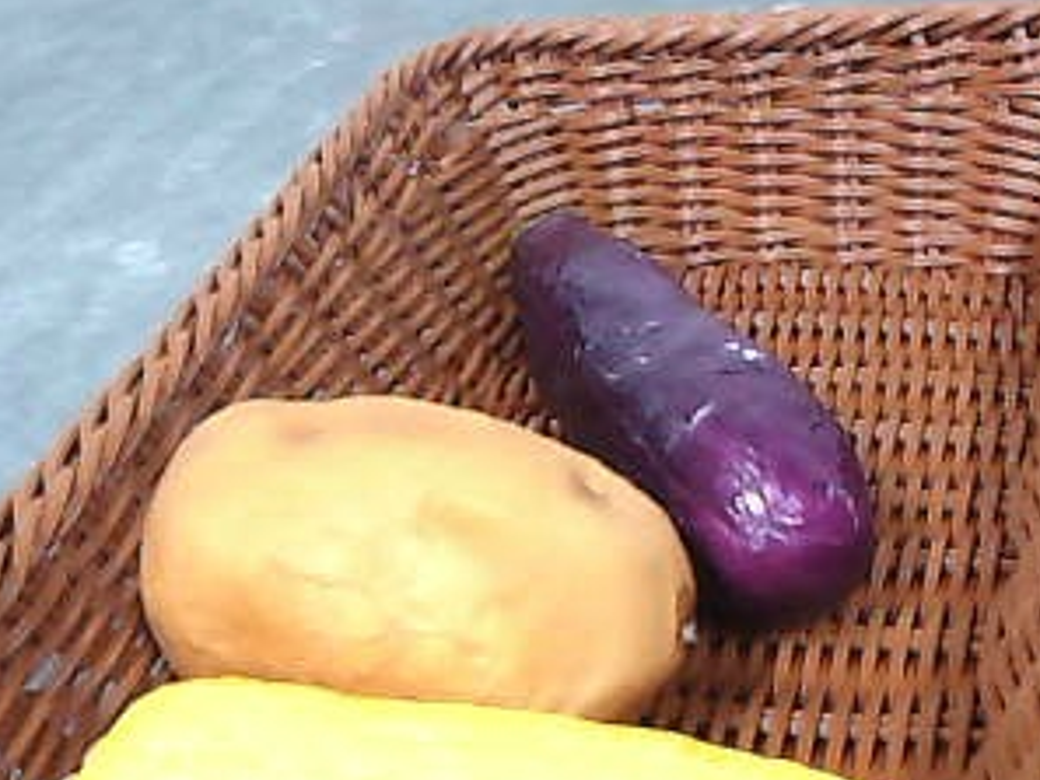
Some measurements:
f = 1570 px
**Is the potato at [372, 547] the wrong answer to 'which is more to the left in this image, the potato at [372, 547] or the glossy dark-purple eggplant at [646, 376]?'**
No

**In standard image coordinates, where y grows downward, which of the glossy dark-purple eggplant at [646, 376] or the potato at [372, 547] has the smaller y value?**
The glossy dark-purple eggplant

**Measuring in pixels up from the bottom edge of the photo, is the potato at [372, 547] at a lesser height than the glossy dark-purple eggplant at [646, 376]?**
Yes

**A person facing toward the camera: which side of the potato at [372, 547] is the glossy dark-purple eggplant at [646, 376] on for them, right or left?**
Left

